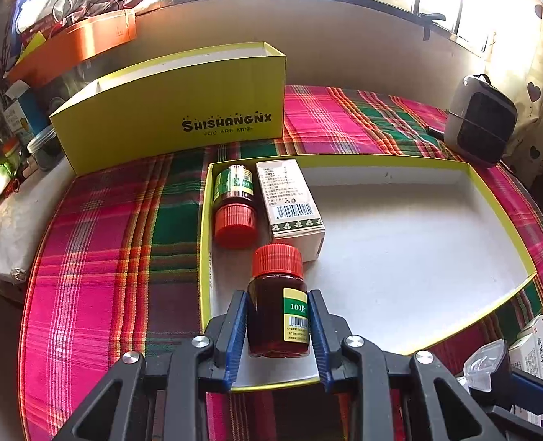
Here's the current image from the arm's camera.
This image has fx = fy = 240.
Estimate depth: the point at (345, 81).
a: 100 millimeters b: 215 millimeters c: 465 millimeters
=> c
Guess how far the point at (255, 393) is from the lens.
a: 103 millimeters b: 60 millimeters c: 177 millimeters
=> a
How far does the camera sit from the point at (244, 427)?
a: 41 millimeters b: 9 millimeters c: 89 millimeters d: 19 millimeters
=> c
How far apart, point to point, are the point at (296, 372) and the point at (417, 327)?
a: 186 millimeters b: 85 millimeters c: 38 millimeters
=> b
Which one is more distant from the lens: the point at (258, 89) or the point at (435, 123)?
a: the point at (435, 123) b: the point at (258, 89)
=> a
Tell me the distance from the camera to the point at (296, 372).
a: 110 millimeters b: 216 millimeters
=> a
